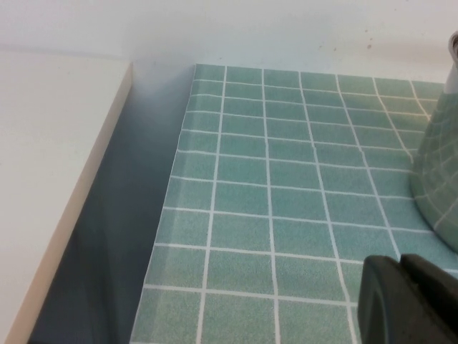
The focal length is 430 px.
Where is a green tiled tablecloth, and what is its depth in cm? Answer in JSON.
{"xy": [286, 180], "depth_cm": 41.3}
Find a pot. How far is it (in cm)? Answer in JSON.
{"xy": [440, 173], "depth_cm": 35.3}
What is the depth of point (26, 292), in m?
0.30
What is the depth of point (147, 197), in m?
0.74
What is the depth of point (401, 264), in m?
0.10
